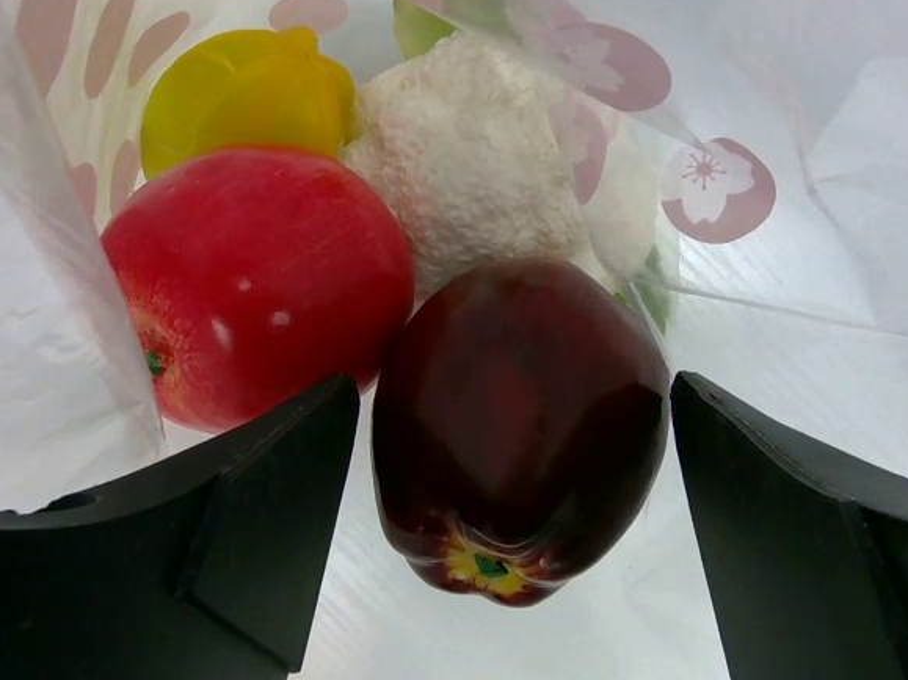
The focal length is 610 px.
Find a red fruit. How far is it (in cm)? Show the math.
Location: (261, 262)
Opposite edges: (133, 320), (402, 231)
Size in the image = √((402 - 133)² + (320 - 231)²) = 283 px
Actual size ≈ 6.5 cm
Depth = focal length · actual size / size in the image = 610 · 6.5 / 283 = 14.0 cm
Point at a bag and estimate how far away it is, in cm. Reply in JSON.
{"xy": [805, 85], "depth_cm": 26.2}
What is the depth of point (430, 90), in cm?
18.4
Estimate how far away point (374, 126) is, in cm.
17.8
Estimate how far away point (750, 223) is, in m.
0.26
